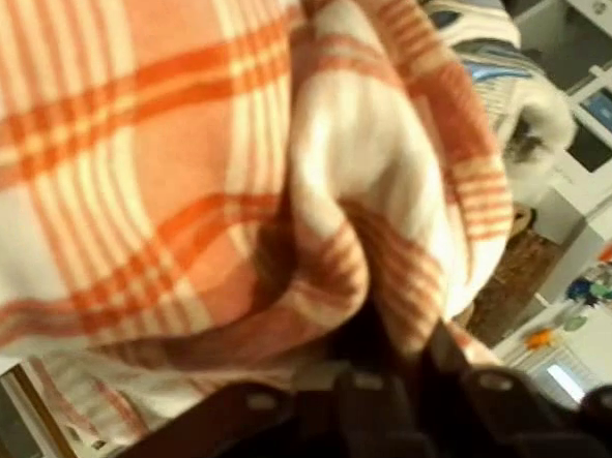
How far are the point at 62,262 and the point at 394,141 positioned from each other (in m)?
0.063

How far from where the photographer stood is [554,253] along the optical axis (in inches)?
86.54

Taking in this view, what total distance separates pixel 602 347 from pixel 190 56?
249.0cm

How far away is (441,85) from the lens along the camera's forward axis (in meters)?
0.152

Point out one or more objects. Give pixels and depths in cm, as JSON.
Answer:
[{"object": "cloth", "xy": [75, 122], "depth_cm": 12.0}]

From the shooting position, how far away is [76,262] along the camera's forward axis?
12.5 cm

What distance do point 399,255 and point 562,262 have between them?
2235mm

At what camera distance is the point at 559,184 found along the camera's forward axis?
2151 mm

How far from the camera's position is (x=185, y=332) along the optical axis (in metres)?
0.140

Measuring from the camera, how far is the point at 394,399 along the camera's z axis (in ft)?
0.403

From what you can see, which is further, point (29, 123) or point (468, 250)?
point (468, 250)

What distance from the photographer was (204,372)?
14.5 centimetres

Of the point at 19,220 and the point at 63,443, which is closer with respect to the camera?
the point at 19,220

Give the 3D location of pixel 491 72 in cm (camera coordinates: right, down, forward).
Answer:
(9.9, -8.4, 42.4)

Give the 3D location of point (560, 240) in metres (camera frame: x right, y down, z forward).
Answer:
(0.716, 0.035, 2.219)

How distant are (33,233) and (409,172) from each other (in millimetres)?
68

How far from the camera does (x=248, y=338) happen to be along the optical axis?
144 mm

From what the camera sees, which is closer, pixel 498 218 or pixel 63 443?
pixel 498 218
